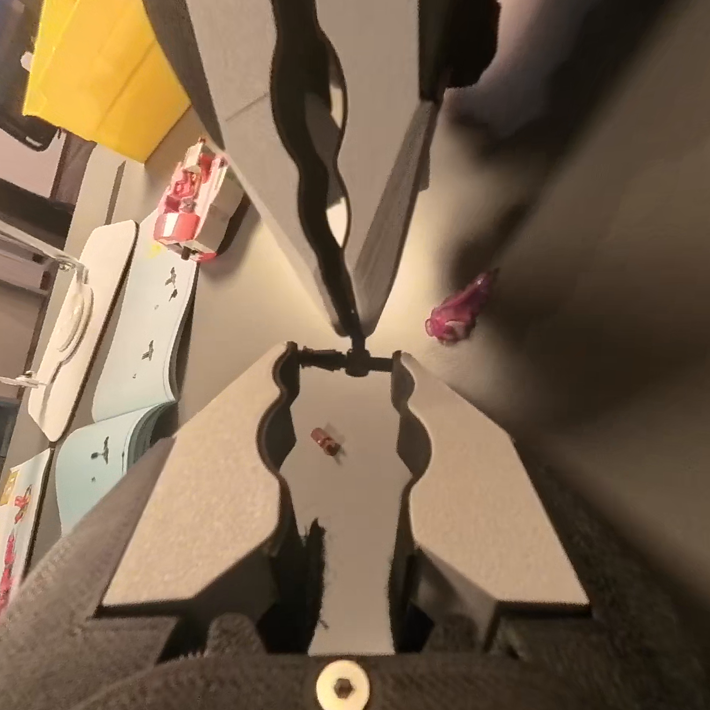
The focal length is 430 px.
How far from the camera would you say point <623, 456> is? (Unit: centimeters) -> 11.2
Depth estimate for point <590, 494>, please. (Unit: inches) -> 4.5
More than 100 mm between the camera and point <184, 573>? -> No
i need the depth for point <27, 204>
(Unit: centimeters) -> 250.8
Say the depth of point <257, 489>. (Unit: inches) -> 3.1
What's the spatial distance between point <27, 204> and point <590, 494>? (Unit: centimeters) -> 318.9
